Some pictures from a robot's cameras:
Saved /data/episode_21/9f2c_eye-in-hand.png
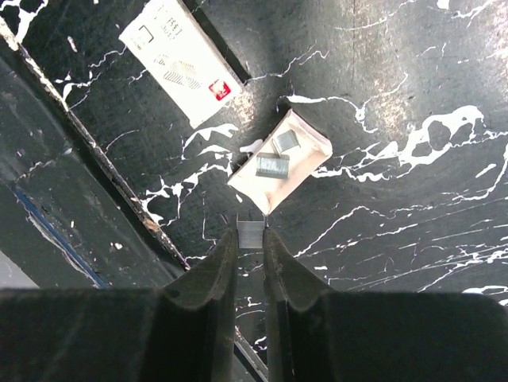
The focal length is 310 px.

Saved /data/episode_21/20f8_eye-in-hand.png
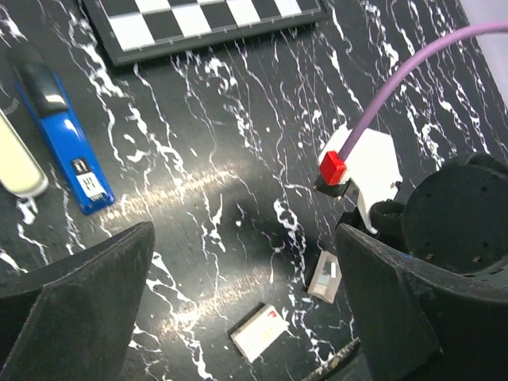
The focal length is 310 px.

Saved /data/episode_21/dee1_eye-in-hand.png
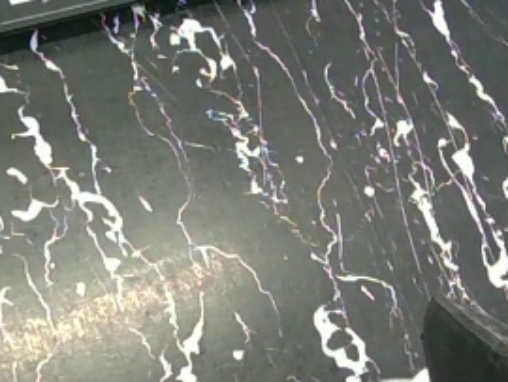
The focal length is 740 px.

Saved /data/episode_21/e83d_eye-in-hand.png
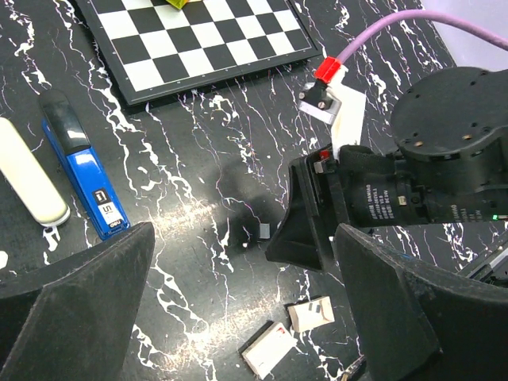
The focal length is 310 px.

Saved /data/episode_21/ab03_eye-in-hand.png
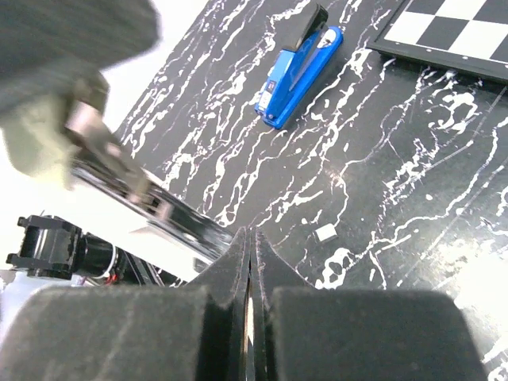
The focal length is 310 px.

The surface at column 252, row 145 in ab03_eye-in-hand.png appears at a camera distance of 16.8 inches.
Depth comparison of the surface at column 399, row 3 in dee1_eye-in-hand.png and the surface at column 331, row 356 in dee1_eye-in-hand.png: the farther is the surface at column 399, row 3 in dee1_eye-in-hand.png.
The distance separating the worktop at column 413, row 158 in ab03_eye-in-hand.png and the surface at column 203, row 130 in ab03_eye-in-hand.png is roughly 12.2 inches.
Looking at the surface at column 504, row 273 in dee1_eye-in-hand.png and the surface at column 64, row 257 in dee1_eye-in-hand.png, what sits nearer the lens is the surface at column 64, row 257 in dee1_eye-in-hand.png.
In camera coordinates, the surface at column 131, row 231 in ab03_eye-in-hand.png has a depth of 5.2 inches.
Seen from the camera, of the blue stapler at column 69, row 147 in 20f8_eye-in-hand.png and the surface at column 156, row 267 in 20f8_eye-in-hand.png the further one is the surface at column 156, row 267 in 20f8_eye-in-hand.png.
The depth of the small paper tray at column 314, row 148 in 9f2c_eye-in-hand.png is 6.6 inches.
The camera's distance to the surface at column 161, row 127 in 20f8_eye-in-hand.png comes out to 13.5 inches.
